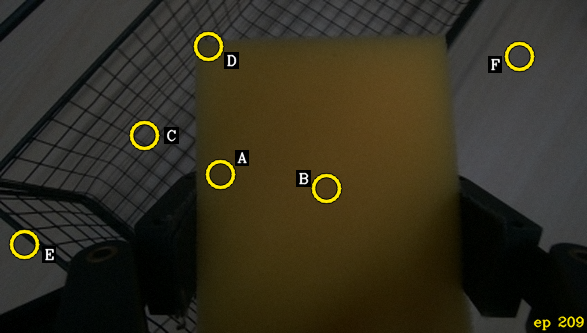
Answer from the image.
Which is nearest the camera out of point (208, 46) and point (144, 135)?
point (208, 46)
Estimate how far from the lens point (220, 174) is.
2.9 inches
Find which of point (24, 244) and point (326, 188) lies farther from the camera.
point (24, 244)
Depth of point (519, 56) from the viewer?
9.6 inches
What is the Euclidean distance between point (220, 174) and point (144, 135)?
7.3 inches
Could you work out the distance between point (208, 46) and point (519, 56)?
10.7 inches
